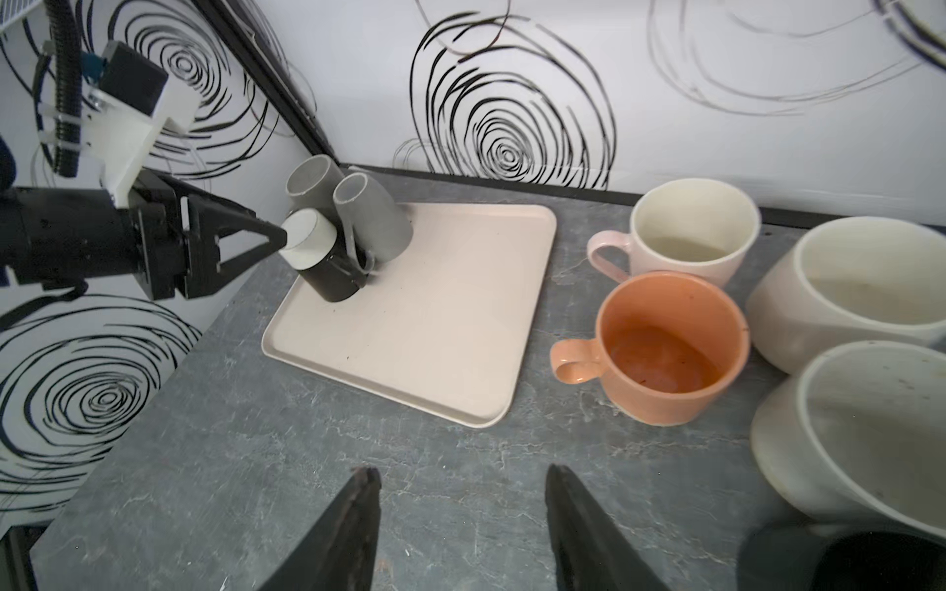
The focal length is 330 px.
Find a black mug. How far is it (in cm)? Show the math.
Position in the image: (313, 253)
Edges: (300, 274), (340, 238)
Apparent size = sqrt((340 - 300)^2 + (274 - 238)^2) = 54 px
Actual size: about 7.0 cm
Depth = focal length * actual size / apparent size = 330 * 7.0 / 54 = 42.8 cm
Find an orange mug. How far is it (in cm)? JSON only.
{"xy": [665, 353], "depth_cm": 29.4}
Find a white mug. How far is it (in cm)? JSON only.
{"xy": [855, 284], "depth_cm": 23.8}
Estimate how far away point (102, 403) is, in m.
0.527
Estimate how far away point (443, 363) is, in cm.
37.5
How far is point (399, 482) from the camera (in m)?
0.328
